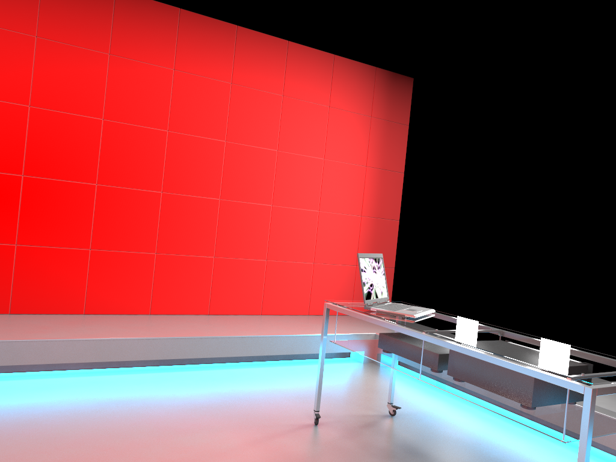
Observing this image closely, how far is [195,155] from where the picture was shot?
14.6ft

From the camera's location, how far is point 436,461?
8.59 feet

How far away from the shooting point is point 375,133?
5.37 meters

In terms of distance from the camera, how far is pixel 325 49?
16.5ft

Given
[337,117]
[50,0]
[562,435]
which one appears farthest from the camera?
[337,117]

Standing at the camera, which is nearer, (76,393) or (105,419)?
(105,419)

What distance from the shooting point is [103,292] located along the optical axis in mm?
4143

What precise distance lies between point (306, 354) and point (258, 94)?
229cm

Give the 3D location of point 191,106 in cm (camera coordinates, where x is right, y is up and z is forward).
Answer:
(-96, 103, 441)

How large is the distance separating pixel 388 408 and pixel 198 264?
208 centimetres

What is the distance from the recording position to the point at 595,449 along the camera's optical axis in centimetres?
300

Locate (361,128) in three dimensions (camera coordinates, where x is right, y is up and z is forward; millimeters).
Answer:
(527, 1015, 5280)

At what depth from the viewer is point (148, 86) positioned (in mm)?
4227

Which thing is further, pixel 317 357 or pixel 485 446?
pixel 317 357

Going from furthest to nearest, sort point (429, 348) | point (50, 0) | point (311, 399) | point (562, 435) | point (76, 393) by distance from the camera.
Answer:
1. point (50, 0)
2. point (311, 399)
3. point (76, 393)
4. point (429, 348)
5. point (562, 435)

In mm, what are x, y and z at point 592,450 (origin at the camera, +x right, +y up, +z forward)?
(1587, -1225, 2973)

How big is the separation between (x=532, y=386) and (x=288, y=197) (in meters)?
3.23

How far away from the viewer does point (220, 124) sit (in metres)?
4.55

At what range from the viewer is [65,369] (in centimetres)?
348

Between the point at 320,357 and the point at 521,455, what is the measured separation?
1168mm

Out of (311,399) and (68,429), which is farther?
(311,399)

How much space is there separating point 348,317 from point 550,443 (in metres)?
2.39

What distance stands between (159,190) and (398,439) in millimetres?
2658
